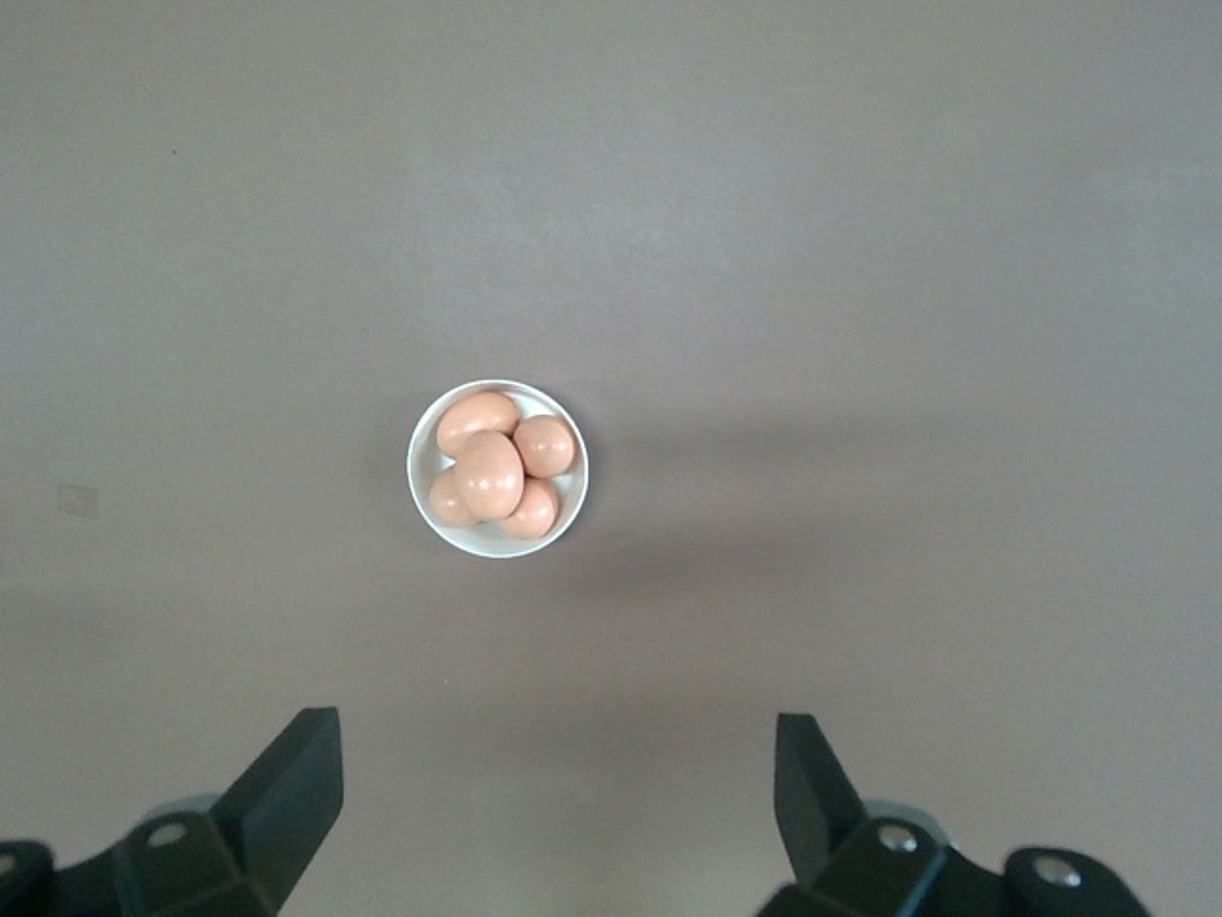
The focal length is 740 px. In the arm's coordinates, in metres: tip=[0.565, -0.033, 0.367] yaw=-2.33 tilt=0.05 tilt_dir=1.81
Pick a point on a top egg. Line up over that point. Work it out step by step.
Top egg: at (491, 474)
Spot straight below the gripper: (610, 461)
Error right in the picture ≈ -0.073 m
Error up in the picture ≈ 0.003 m
Picture right, in the arm's axes = (cos(yaw), sin(yaw)) = (cos(-2.33), sin(-2.33)) = (-0.688, -0.725)
Picture up, in the arm's axes = (-sin(yaw), cos(yaw)) = (0.725, -0.688)
Move = error right * picture right + error up * picture up = -0.073 * (-0.688, -0.725) + 0.003 * (0.725, -0.688) = (0.052, 0.051) m
Goal = tip + move = (0.565, -0.033) + (0.052, 0.051) = (0.617, 0.018) m
Distance to move = sqrt(0.052^2 + 0.051^2) = 0.073 m
Already lined up (within 0.02 m)? 0.073 >= 0.02, so no
